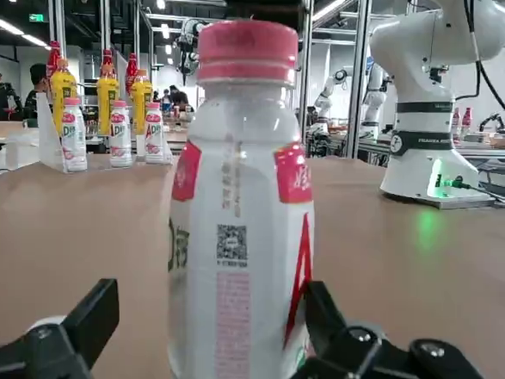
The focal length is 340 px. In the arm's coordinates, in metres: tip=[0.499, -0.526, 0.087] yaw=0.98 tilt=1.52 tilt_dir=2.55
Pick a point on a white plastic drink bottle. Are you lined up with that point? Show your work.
White plastic drink bottle: pixel (238, 251)
Going straight down, the gripper lands: below the image
Gap right in the image ≈ 0.011 m
Gap up in the image ≈ -0.033 m, ignoring height (the point only appears above the landing spot because of the viewpoint)
Image right, in the arm's axes = (cos(yaw), sin(yaw)) = (cos(0.98), sin(0.98)) = (0.557, 0.830)
Image up, in the arm's axes = (-sin(yaw), cos(yaw)) = (-0.830, 0.557)
Move = gap right × image right + gap up × image up = 0.011 × (0.557, 0.830) + (-0.033) × (-0.830, 0.557) = (0.034, -0.009) m
New position = tip + move = (0.499, -0.526) + (0.034, -0.009) = (0.533, -0.535) m
Distance to move = √(0.034² + (-0.009)²) = 0.035 m
Lined up (within 0.02 m)? 0.035 ≥ 0.02, so no
